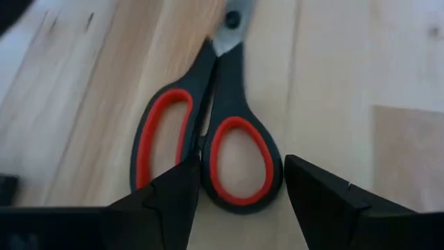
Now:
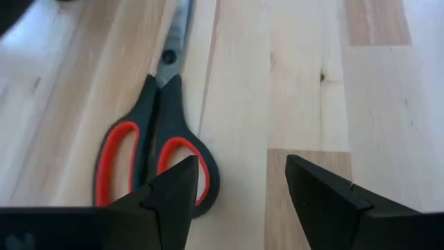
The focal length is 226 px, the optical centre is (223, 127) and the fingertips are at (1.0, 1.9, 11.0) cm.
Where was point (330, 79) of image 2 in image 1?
[441, 34]
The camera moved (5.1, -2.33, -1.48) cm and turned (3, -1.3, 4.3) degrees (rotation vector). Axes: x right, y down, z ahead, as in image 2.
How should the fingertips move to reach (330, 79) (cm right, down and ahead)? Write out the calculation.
Same point in image 1: (441, 34)
Lens distortion: small
With the camera's turn undone = (441, 34) rotated by (-3, 1.3, -4.3) degrees = (439, 30)
Parallax in x = 439 - 330 = 109 px
Pixels from centre = 439 - 223 = 216 px
Depth = (focal length * move right - pixels from centre * move ahead) / parallax = (226 * 5.1 - 216 * (-1.48)) / 109 = (1152.6 - (-319.68)) / 109 = 1472.28 / 109 = 13.5 cm
Right of the camera = (x - centre x) * depth / focal length = (330 - 223) * 13.5 / 226 = 6.4 cm
Down from the camera = (y - centre y) * depth / focal length = (79 - 127) * 13.5 / 226 = -2.9 cm
Offset = (right, down, depth) - fingertips = (6.4, -2.9, 13.5) - (1.0, 1.9, 11.0) = (5.4, -4.8, 2.5) cm
If I closed now, would that point be between the fingertips? no
